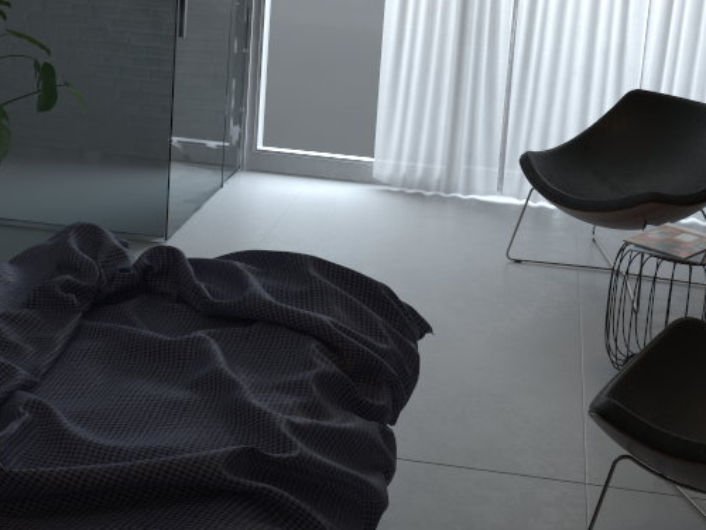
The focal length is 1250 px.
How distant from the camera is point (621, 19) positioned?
5.57 m

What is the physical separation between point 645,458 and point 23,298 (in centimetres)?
145

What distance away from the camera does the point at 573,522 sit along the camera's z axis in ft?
10.7

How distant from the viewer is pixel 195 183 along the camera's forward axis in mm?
5403

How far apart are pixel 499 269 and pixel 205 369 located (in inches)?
102

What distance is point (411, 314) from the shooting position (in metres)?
3.23

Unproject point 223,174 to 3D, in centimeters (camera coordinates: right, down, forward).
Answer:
(-61, -42, 588)

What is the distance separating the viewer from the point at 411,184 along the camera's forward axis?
19.7ft

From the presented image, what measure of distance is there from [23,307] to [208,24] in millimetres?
2607

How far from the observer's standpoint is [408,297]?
15.3 ft

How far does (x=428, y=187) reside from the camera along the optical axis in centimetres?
598

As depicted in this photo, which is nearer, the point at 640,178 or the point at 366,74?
the point at 640,178

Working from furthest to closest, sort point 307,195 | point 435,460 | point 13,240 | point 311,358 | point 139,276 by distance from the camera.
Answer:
1. point 307,195
2. point 13,240
3. point 435,460
4. point 139,276
5. point 311,358

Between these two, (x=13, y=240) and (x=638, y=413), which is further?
(x=13, y=240)

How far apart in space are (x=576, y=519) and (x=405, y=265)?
189 centimetres

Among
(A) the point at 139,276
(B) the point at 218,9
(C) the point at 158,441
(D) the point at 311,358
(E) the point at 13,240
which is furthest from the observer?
(B) the point at 218,9

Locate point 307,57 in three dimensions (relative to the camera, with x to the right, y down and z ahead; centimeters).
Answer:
(-23, -101, 603)

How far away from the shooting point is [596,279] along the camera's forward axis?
16.4 ft

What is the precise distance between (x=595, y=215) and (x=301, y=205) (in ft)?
5.04

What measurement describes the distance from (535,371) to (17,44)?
2413mm

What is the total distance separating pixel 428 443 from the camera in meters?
3.61

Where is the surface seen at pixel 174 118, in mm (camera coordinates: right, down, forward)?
(-708, -580, 4943)

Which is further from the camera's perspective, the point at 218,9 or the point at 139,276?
the point at 218,9
